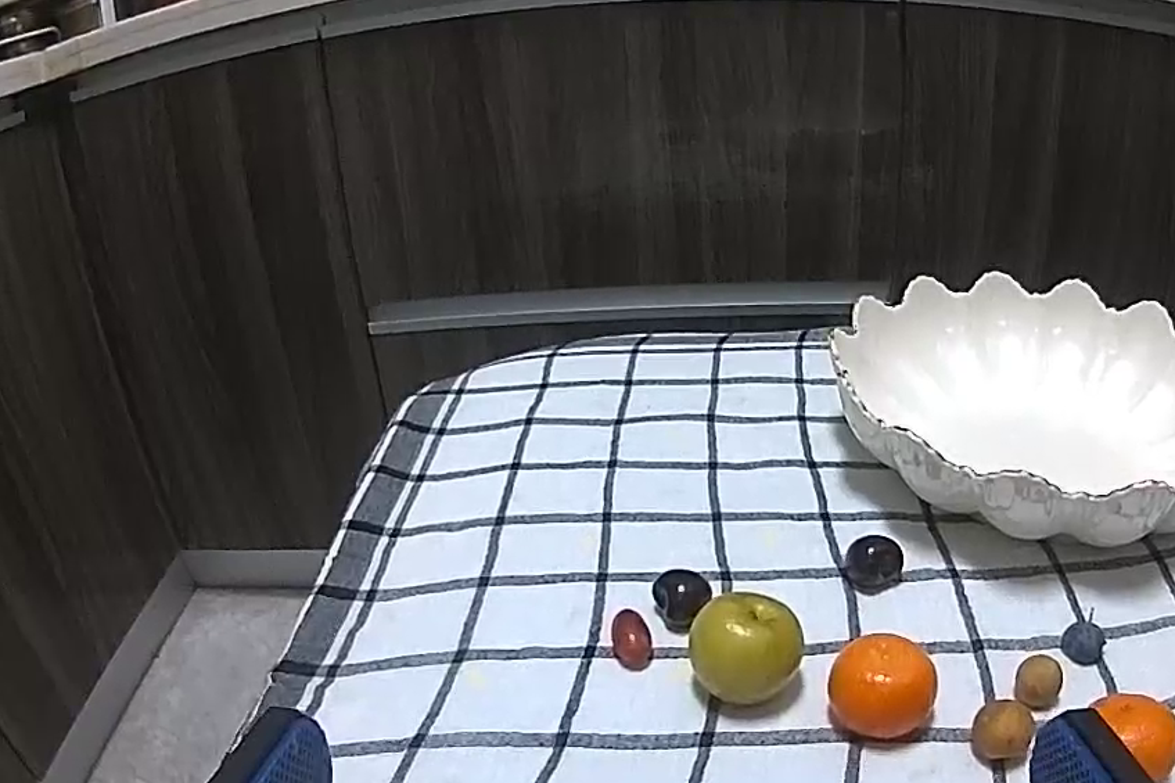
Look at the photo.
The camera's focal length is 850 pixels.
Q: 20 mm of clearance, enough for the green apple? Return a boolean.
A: false
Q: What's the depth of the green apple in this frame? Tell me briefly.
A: The green apple is at a depth of 339 mm.
